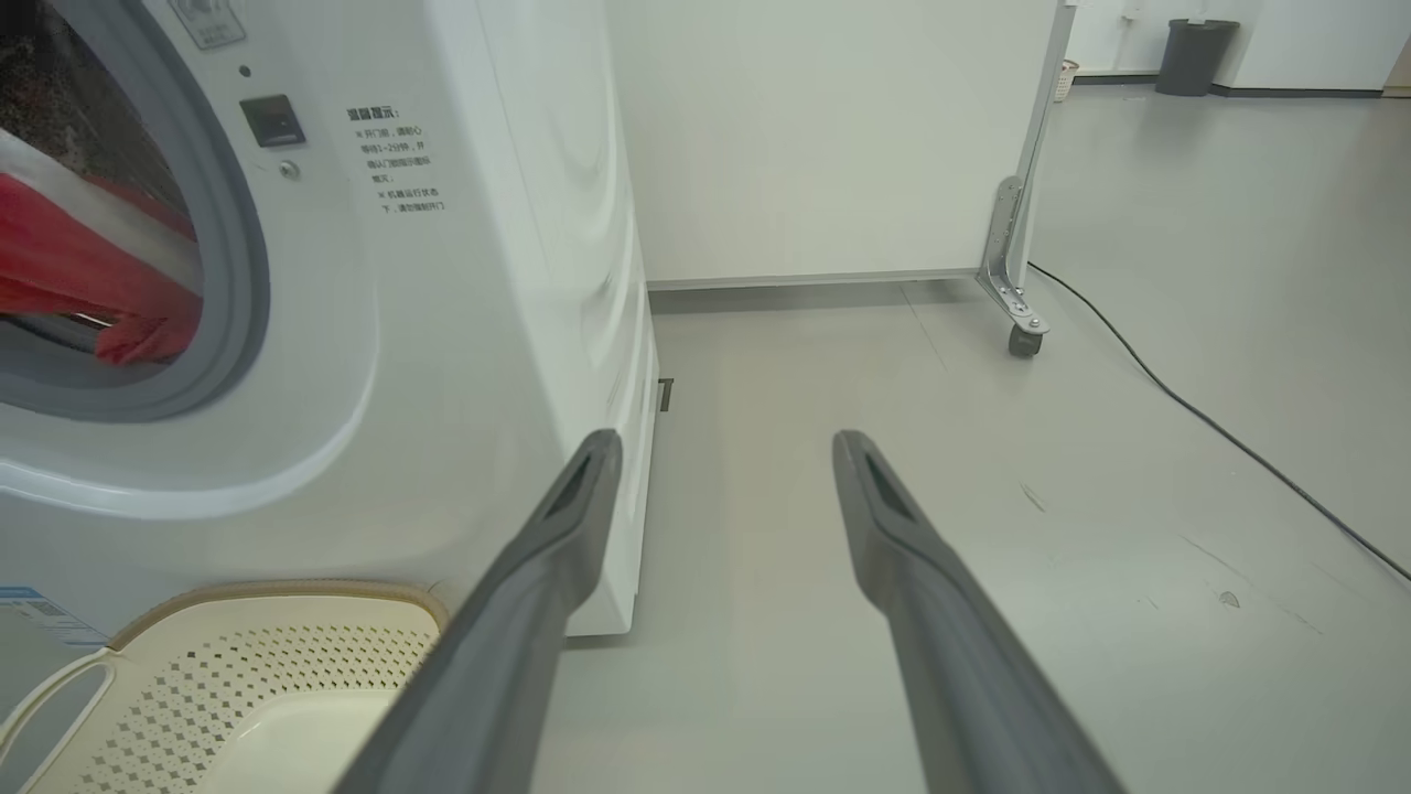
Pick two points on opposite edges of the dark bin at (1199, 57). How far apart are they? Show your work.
True size: about 26.0 cm
Endpoints: (1165, 50), (1221, 62)
Size in pixels = sqrt((1221 - 1165)^2 + (62 - 50)^2) = 57 px
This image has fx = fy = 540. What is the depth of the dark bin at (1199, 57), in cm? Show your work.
Depth = focal length * true size / size in pixels = 540 * 26.0 / 57 = 246.3 cm
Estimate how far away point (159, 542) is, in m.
0.387
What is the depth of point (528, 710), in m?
0.065
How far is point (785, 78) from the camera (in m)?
0.743
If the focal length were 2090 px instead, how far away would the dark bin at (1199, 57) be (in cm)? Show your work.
Depth = focal length * true size / size in pixels = 2090 * 26.0 / 57 = 953.3 cm
